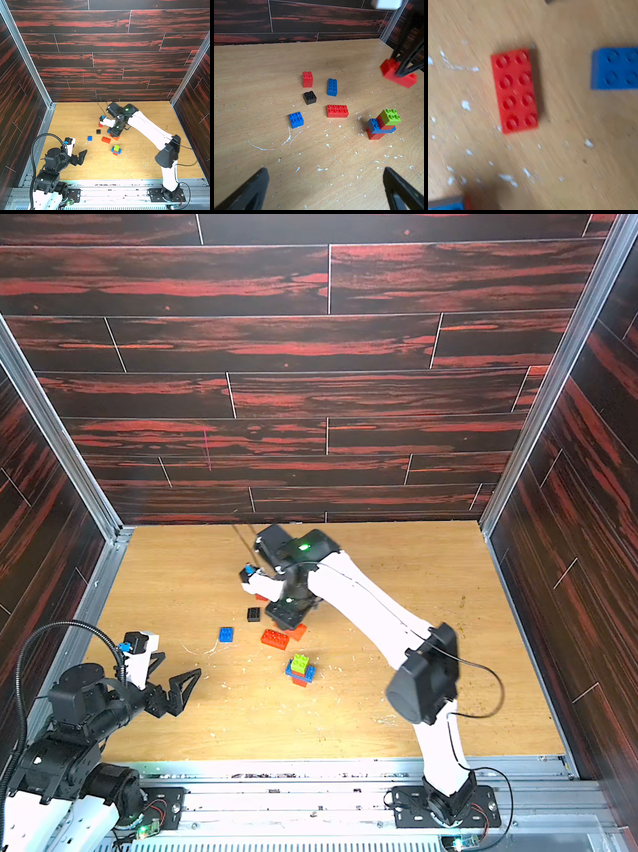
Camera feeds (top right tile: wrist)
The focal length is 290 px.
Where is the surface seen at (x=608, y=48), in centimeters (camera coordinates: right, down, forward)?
(5.6, -4.0, 25.9)

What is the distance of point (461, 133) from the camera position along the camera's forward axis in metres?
0.26

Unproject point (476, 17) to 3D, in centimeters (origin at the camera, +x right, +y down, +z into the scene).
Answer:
(-5.0, -6.9, 25.9)

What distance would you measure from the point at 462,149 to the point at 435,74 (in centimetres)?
6.7

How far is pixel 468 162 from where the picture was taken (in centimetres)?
26.3

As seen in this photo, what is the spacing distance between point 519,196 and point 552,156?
47 millimetres

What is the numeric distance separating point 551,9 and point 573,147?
0.11m

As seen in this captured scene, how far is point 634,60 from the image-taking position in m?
0.26

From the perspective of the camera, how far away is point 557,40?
10.68 inches

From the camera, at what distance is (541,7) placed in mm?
268

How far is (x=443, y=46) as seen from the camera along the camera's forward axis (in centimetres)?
25.5

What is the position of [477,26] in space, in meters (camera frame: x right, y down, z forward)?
(-0.049, -0.062, 0.259)

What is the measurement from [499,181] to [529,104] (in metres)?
0.08

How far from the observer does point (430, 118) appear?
0.839ft

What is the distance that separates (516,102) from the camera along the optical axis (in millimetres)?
248

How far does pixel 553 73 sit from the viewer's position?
27.2 cm

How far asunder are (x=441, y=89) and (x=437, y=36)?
0.04 metres

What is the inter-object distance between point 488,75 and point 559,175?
0.11m
